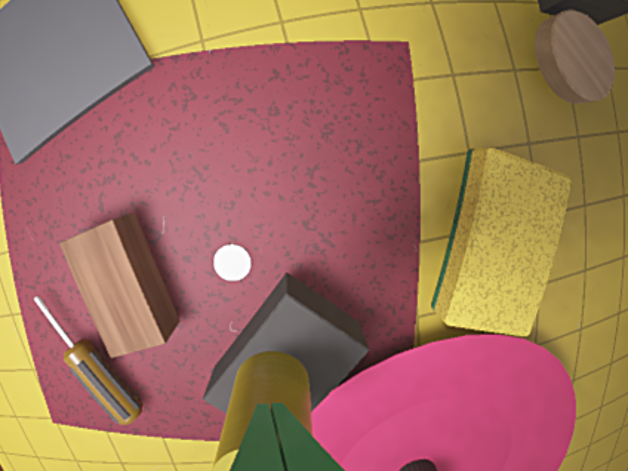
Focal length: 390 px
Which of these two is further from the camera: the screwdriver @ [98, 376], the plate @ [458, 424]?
I'd go with the plate.

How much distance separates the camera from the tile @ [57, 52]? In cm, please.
The camera is 17.0 cm from the tile @ [57, 52].

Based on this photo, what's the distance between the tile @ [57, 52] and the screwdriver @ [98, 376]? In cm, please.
Somewhere around 19.8 cm.

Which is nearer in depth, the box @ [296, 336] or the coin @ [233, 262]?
The box is closer.

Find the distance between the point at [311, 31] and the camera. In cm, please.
Estimated at 18.9 cm.

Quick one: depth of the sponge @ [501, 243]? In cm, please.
Estimated at 18.9 cm.

